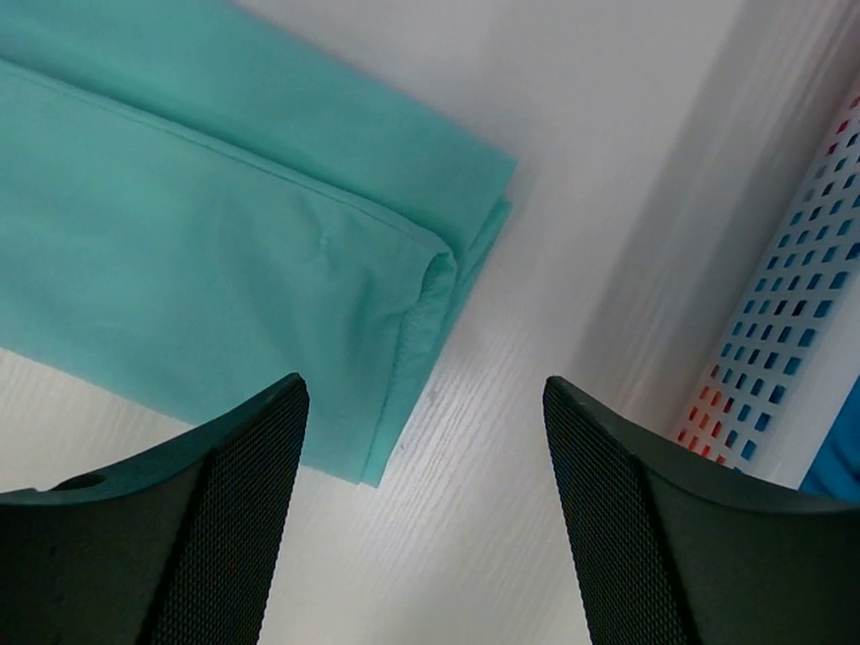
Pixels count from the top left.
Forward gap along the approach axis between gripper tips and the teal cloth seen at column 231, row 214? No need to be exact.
I'd say 4 inches.

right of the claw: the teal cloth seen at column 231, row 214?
no

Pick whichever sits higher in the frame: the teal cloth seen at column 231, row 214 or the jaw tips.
In the frame, the teal cloth seen at column 231, row 214 appears higher than the jaw tips.

